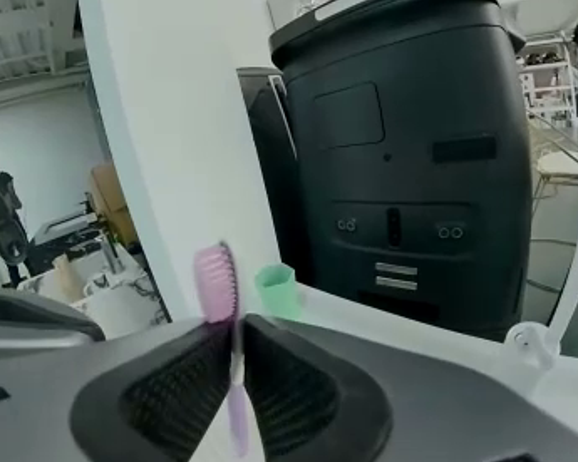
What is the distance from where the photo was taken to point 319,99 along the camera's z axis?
1.730 ft

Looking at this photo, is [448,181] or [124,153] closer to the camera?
[124,153]

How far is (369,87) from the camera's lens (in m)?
0.453

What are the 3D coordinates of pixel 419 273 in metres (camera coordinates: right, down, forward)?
(0.291, 0.099, 0.559)

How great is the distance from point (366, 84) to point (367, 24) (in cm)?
11.7

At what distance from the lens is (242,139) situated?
0.460m

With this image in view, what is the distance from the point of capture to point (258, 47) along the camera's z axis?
63.40 inches

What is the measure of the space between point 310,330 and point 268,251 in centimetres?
46.6

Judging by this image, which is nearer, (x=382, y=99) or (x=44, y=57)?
(x=382, y=99)

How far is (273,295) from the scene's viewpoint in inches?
16.37

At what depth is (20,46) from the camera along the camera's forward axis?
4.402 feet

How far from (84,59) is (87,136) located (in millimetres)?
1057

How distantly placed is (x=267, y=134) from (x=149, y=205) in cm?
59.2

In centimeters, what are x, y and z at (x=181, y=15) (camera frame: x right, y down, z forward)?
(-17.5, -37.5, 31.7)

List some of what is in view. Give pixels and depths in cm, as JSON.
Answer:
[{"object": "pink toothbrush", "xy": [215, 283], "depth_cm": 10.1}]

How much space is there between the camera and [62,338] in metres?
0.084

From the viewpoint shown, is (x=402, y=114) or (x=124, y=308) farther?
(x=124, y=308)

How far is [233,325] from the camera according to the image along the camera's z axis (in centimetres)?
10.5
